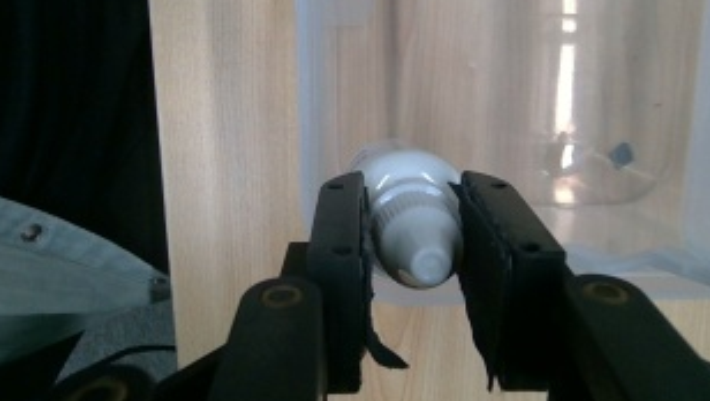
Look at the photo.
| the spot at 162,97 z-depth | 24.6 centimetres |
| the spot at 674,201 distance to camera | 26.0 centimetres |
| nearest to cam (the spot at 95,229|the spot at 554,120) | the spot at 554,120 |
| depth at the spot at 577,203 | 26.0 centimetres |
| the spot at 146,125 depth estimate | 30.2 centimetres |
